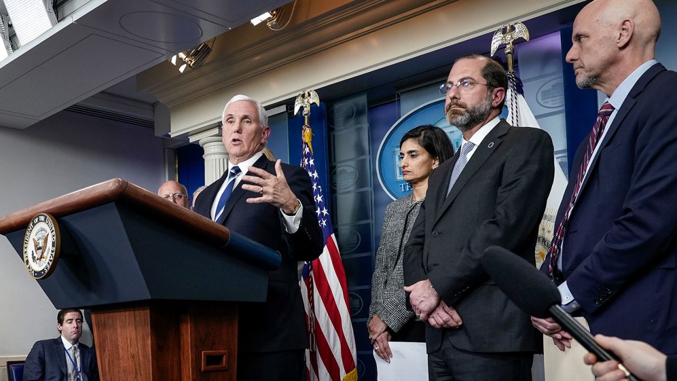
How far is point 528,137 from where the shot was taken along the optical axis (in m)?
2.06

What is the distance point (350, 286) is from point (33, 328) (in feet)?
12.6

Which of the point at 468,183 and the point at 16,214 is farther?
the point at 468,183

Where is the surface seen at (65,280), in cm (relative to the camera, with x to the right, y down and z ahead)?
(-70, 23, 163)

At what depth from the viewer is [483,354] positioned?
187 centimetres

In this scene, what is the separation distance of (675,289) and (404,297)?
1.82 m

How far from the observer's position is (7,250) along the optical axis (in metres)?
6.72

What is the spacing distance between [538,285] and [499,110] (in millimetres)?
1480

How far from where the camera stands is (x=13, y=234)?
169cm

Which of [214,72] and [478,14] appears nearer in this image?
[478,14]

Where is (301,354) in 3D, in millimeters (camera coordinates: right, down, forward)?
(-120, 535, 2059)

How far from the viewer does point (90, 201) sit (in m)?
1.39

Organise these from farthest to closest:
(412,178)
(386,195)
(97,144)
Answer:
1. (97,144)
2. (386,195)
3. (412,178)

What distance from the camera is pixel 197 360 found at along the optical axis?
1.56 metres

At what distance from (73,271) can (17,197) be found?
235 inches

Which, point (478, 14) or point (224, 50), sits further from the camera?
point (224, 50)

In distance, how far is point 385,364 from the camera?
298 centimetres

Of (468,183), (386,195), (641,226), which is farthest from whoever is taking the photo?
(386,195)

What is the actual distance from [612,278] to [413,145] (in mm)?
2249

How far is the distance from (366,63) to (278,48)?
89 cm

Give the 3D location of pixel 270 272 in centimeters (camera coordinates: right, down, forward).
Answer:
(-22, 27, 206)

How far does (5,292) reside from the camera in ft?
21.7

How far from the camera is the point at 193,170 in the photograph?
304 inches
